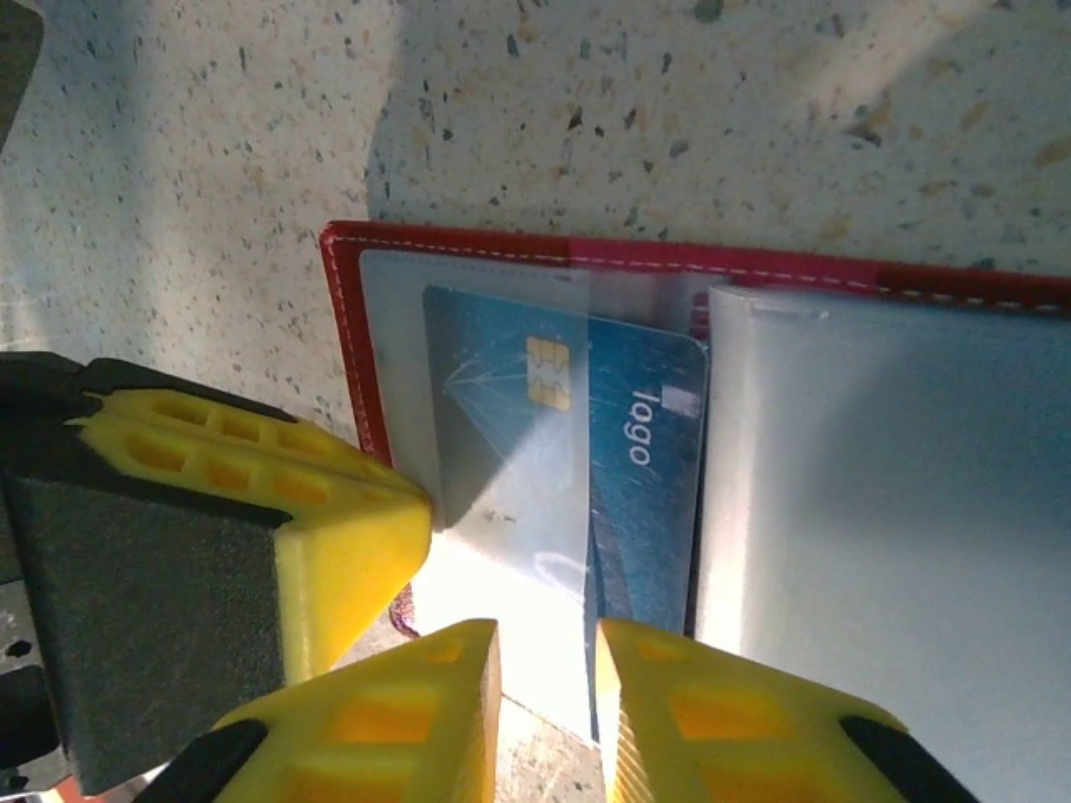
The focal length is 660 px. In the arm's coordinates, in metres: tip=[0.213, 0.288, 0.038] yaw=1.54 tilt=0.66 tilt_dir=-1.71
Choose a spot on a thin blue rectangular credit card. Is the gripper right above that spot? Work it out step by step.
Thin blue rectangular credit card: pixel (571, 414)
Spot straight below the gripper: (628, 574)
Error right in the picture ≈ -0.012 m
Error up in the picture ≈ 0.027 m
Picture right, in the arm's axes = (cos(yaw), sin(yaw)) = (cos(1.54), sin(1.54)) = (0.031, 1.000)
Picture up, in the arm's axes = (-sin(yaw), cos(yaw)) = (-1.000, 0.031)
Move = error right * picture right + error up * picture up = -0.012 * (0.031, 1.000) + 0.027 * (-1.000, 0.031) = (-0.027, -0.011) m
Target = tip + move = (0.213, 0.288) + (-0.027, -0.011) = (0.186, 0.277) m
Distance to move = sqrt((-0.027)^2 + (-0.011)^2) = 0.029 m
Lined up (within 0.02 m)? 0.029 >= 0.02, so no
